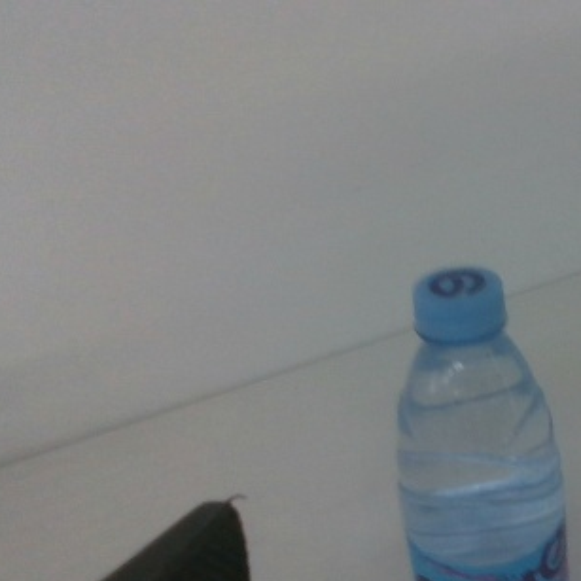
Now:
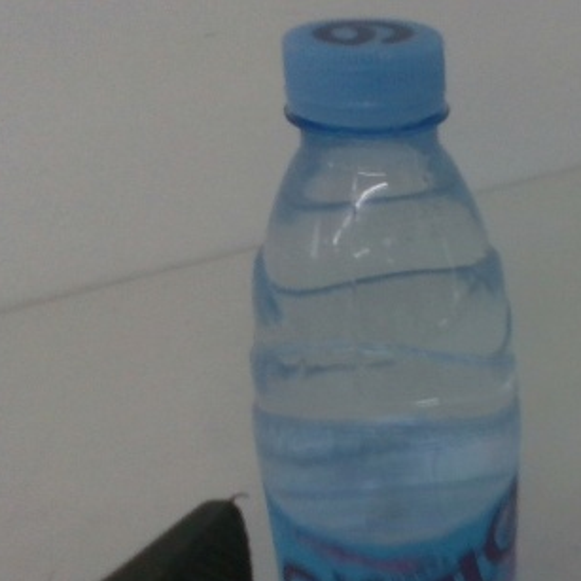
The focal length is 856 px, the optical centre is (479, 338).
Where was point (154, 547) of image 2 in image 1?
on the gripper
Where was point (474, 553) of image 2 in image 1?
[532, 572]
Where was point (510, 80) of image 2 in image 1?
out of view
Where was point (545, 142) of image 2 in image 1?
out of view
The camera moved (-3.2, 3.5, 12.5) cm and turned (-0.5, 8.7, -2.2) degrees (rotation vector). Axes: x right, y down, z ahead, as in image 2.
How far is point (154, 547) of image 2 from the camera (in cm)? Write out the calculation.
Match in image 1: it moves with the camera, so can't triangulate
Depth by eye ≈ 10.2 cm
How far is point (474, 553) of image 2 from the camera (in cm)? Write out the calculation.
Match in image 1: (532, 572)
Lens distortion: small
Without the rotation = (532, 572) rotated by (0.5, -8.7, 2.2) degrees = (393, 564)
Parallax in x = 393 - 474 = -81 px
Pixels from centre = 393 - 479 = -86 px
Depth = (focal length * move right - pixels from centre * move ahead) / parallax = (856 * (-3.2) - (-86) * 12.5) / (-81) = (-2739.2 - (-1075)) / (-81) = -1664.2 / (-81) = 20.5 cm
